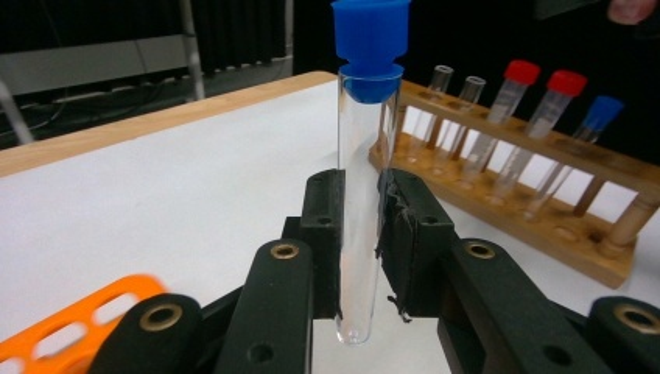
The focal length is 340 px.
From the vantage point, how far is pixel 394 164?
0.348 m

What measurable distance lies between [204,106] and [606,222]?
1.635ft

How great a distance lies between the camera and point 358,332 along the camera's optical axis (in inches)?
4.02

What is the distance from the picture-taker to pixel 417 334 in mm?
211

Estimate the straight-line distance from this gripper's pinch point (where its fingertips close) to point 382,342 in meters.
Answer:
0.128

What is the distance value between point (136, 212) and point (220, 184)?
0.242ft

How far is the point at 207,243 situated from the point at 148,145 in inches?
6.75

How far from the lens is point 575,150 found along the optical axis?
245 mm

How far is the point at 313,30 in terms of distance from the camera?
138.5cm

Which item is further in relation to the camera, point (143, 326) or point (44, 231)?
point (44, 231)

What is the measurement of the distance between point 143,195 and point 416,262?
0.948 ft

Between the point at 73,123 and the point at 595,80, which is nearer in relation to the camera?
the point at 595,80

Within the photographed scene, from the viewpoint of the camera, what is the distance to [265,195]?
1.022ft

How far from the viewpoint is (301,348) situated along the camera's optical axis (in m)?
0.049

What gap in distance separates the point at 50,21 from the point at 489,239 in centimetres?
194.0

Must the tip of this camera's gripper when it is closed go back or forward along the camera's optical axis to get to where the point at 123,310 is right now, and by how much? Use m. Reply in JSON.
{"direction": "forward", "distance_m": 0.095}

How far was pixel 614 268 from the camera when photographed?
0.249 m

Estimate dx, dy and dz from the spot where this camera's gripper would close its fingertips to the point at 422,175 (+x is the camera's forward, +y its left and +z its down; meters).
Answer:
(0.222, -0.082, -0.020)

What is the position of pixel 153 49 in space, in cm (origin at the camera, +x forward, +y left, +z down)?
(156.2, 82.3, -64.5)

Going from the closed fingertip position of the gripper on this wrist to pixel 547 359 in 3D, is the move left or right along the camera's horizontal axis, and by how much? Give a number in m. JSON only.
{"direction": "right", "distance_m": 0.020}

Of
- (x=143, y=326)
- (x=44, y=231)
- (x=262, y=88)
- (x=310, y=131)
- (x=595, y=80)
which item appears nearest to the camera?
(x=143, y=326)

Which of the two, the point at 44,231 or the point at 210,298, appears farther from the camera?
the point at 44,231

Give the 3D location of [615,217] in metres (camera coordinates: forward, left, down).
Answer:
(0.323, -0.275, 0.029)

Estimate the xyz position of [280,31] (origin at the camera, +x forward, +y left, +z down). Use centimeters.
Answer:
(249.8, 36.5, -115.4)

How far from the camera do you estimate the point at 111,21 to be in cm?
163.0

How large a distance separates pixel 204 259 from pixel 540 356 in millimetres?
235

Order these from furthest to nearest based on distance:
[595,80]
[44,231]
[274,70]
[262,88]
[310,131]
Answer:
[274,70]
[595,80]
[262,88]
[310,131]
[44,231]
